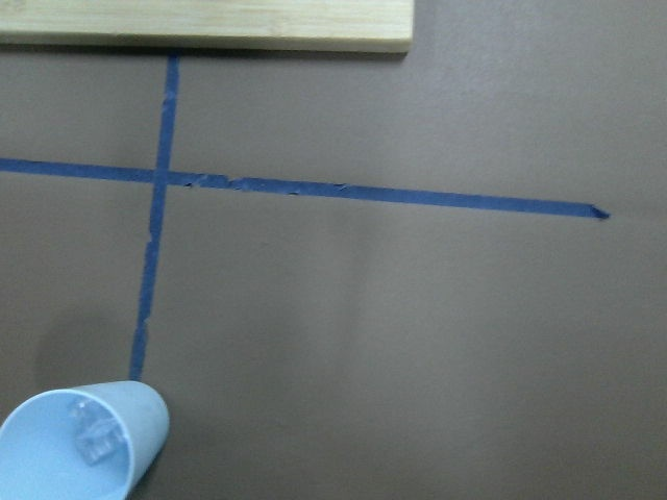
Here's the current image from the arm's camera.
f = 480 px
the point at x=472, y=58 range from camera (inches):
13.9
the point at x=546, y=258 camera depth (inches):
13.4
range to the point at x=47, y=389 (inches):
13.4
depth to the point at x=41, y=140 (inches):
14.0
